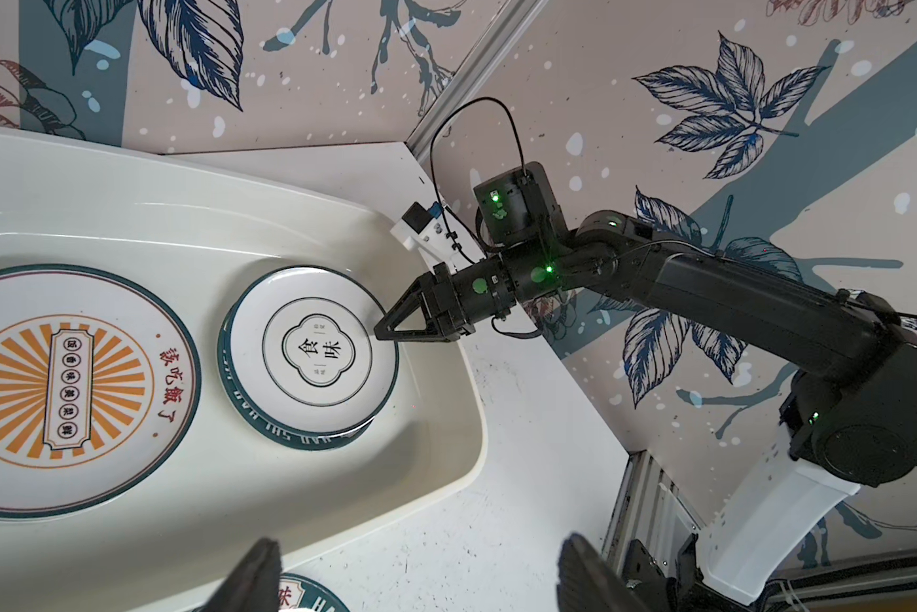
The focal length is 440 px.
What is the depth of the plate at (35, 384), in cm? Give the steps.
Actual size ≈ 17.4 cm
Edges: (26, 265), (39, 517)
Size in the image = sqrt((39 - 26)^2 + (517 - 265)^2) = 252 px
Distance from the camera = focal length * actual size / size in the image = 440 * 17.4 / 252 = 30.4 cm
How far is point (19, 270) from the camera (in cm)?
33.2
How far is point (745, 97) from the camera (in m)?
0.608
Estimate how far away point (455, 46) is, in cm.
75.7
